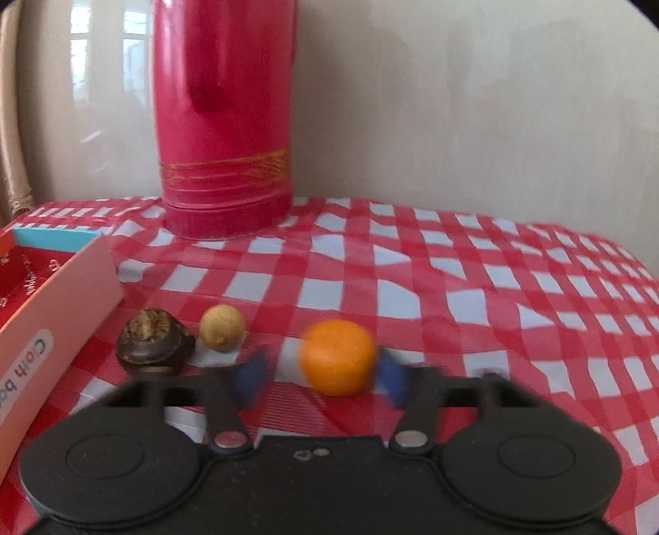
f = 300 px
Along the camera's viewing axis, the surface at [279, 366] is 166mm out.
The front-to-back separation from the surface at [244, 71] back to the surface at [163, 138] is 37mm.
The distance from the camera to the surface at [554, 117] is 288mm.
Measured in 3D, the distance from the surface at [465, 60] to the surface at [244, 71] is 271mm.
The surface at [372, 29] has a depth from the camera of 275mm.
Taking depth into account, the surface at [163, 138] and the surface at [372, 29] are 273mm apart.
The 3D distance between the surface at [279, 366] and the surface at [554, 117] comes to 456mm.
